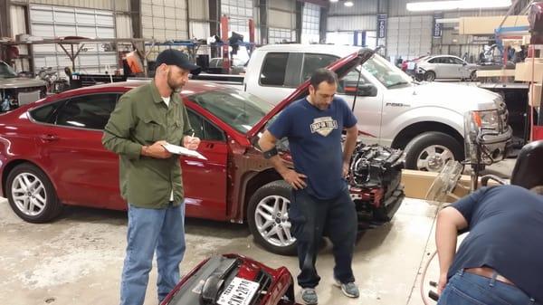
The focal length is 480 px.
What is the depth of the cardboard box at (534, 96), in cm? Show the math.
Opposite edges: (535, 83), (534, 107)
True span ≈ 22.8 cm
Span in the image = √((535 - 534)² + (107 - 83)²) = 24 px
Distance from the camera = focal length × true span / span in the image = 480 × 22.8 / 24 = 456.0 cm
